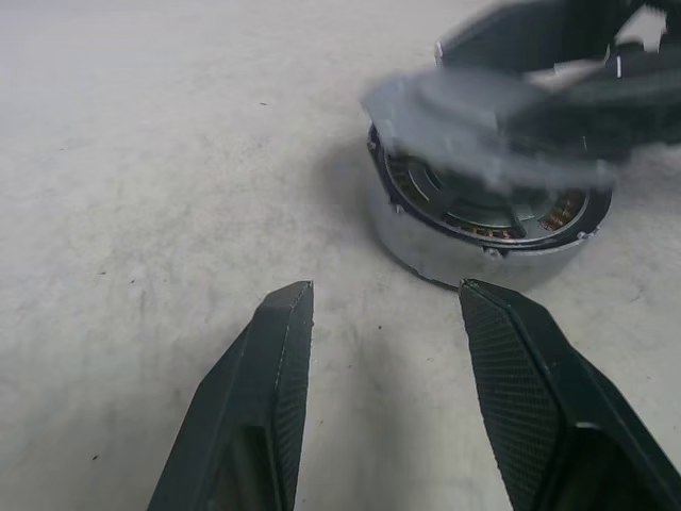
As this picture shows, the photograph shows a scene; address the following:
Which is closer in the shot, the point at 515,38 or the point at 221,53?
the point at 515,38

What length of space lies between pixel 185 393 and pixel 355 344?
0.051 metres

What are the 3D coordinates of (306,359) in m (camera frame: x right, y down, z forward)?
(-0.009, 0.026, 0.110)

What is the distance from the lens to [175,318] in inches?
5.07

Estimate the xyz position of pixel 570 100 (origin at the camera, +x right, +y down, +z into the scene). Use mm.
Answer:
(61, -42, 111)

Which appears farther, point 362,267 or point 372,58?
point 372,58

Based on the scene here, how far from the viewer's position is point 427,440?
0.115 m

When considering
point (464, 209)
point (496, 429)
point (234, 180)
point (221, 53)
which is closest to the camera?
point (496, 429)

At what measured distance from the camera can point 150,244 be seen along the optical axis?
5.73 inches

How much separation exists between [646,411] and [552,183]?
0.254ft

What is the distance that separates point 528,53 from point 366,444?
15.4 centimetres

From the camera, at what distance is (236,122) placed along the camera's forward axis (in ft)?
0.650

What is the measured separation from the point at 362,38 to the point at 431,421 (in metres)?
0.252

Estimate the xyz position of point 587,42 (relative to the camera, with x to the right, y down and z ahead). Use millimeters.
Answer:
(93, -83, 158)

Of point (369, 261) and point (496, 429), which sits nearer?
point (496, 429)

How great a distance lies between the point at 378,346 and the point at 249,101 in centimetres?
14.6

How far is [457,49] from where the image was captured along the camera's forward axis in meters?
0.157

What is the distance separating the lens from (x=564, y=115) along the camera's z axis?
115 mm

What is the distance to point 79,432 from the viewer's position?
0.105 meters

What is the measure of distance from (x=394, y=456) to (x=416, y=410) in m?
0.015

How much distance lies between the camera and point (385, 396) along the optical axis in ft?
0.398

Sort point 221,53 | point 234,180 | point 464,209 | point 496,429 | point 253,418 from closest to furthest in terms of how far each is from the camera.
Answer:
point 253,418 → point 496,429 → point 464,209 → point 234,180 → point 221,53

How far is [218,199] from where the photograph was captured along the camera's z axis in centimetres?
16.4
